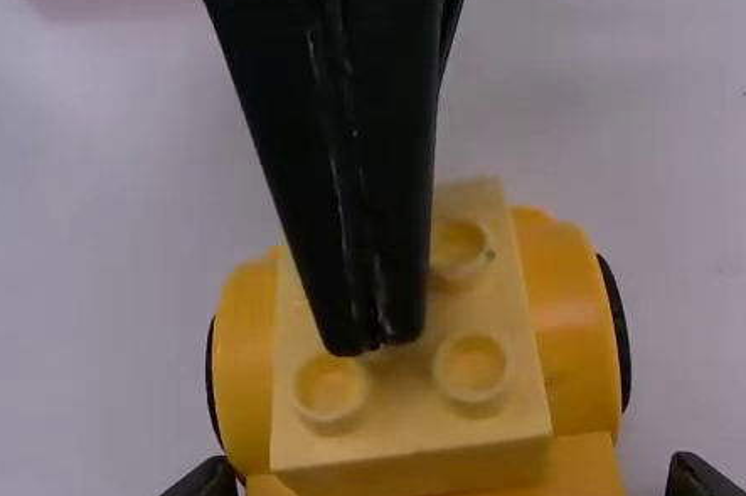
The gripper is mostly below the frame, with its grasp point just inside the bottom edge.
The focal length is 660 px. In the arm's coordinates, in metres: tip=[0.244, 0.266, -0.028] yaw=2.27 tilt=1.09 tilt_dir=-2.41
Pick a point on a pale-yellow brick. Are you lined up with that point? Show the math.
Pale-yellow brick: pixel (458, 320)
Spot straight below the gripper: (456, 495)
Error right in the picture ≈ 0.002 m
Error up in the picture ≈ 0.012 m
Picture right, in the arm's axes = (cos(yaw), sin(yaw)) = (cos(2.27), sin(2.27)) = (-0.644, 0.765)
Picture up, in the arm's axes = (-sin(yaw), cos(yaw)) = (-0.765, -0.644)
Move = error right × picture right + error up × picture up = 0.002 × (-0.644, 0.765) + 0.012 × (-0.765, -0.644) = (-0.010, -0.006) m
Goal = tip + move = (0.244, 0.266) + (-0.010, -0.006) = (0.234, 0.260) m
Distance to move = √((-0.010)² + (-0.006)²) = 0.012 m
Lined up (within 0.02 m)? 0.012 < 0.02, so yes
